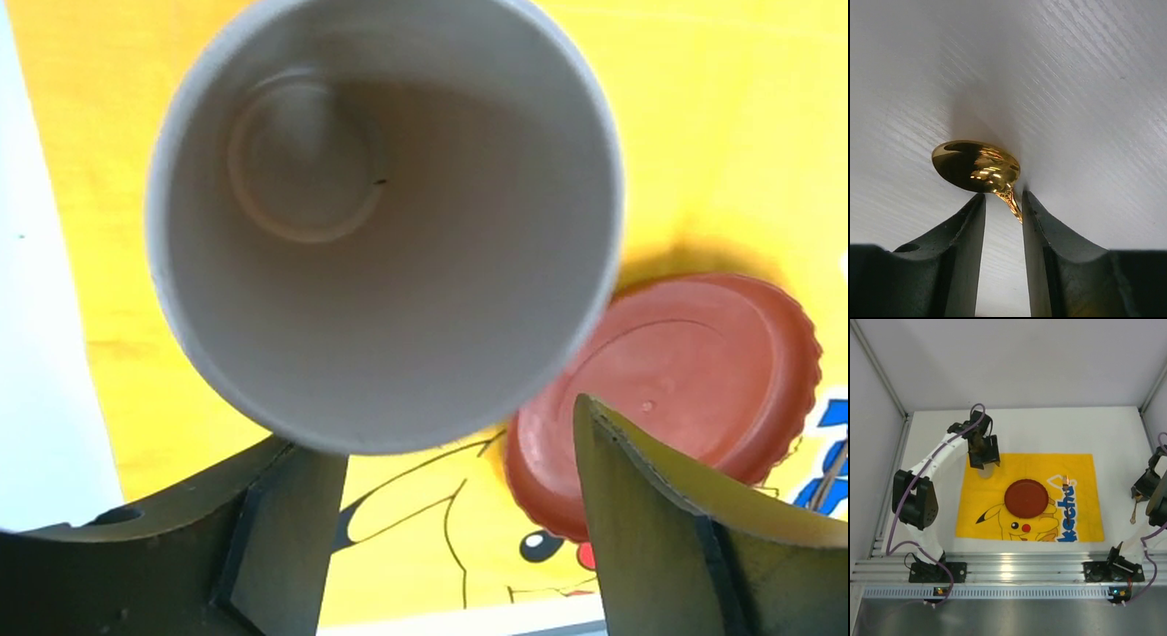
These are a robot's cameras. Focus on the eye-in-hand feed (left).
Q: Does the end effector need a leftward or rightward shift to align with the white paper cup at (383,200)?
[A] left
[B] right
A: [A] left
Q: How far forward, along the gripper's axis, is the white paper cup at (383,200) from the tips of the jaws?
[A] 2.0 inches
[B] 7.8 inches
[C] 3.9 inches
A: [C] 3.9 inches
